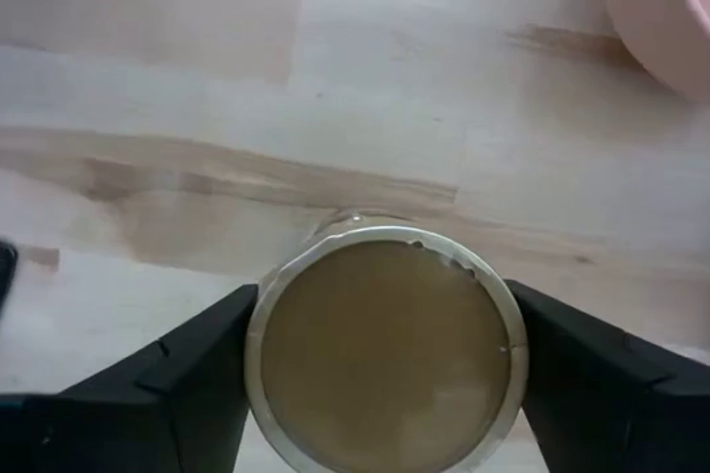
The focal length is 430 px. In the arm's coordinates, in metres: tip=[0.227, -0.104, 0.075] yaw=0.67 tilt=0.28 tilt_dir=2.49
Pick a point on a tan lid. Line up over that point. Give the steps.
Tan lid: at (385, 348)
Where the gripper would land: (388, 307)
Offset right in the image ≈ -0.001 m
Offset up in the image ≈ -0.002 m
Image right, in the arm's axes = (cos(yaw), sin(yaw)) = (cos(0.67), sin(0.67)) = (0.784, 0.621)
Image up, in the arm's axes = (-sin(yaw), cos(yaw)) = (-0.621, 0.784)
Move = offset right · image right + offset up · image up = -0.001 · (0.784, 0.621) + (-0.002) · (-0.621, 0.784) = (0.000, -0.002) m
Target = tip + move = (0.227, -0.104) + (0.000, -0.002) = (0.227, -0.106) m
Distance to move = √(0.000² + (-0.002)²) = 0.002 m
Lined up to begin with (within 0.02 m)? 0.002 < 0.02, so yes
